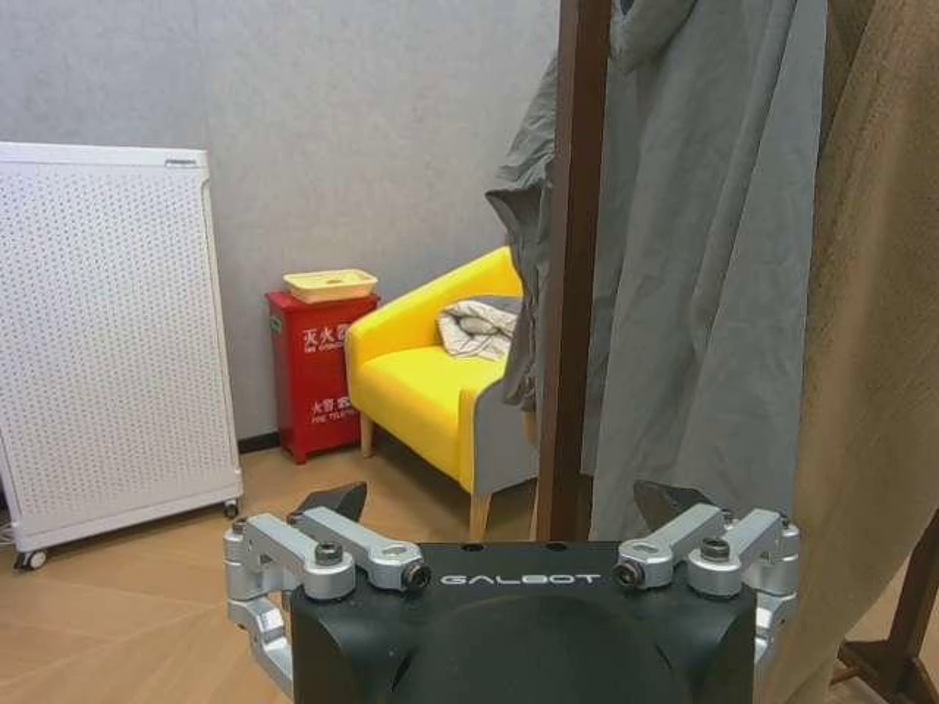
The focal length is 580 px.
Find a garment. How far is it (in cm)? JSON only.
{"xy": [715, 79], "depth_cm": 46.7}
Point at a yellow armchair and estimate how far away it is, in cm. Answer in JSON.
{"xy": [435, 399], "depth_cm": 160.6}
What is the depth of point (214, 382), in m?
1.588
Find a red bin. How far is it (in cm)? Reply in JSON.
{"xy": [317, 418], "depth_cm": 200.1}
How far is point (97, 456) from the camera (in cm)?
146.7
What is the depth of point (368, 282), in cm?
197.7
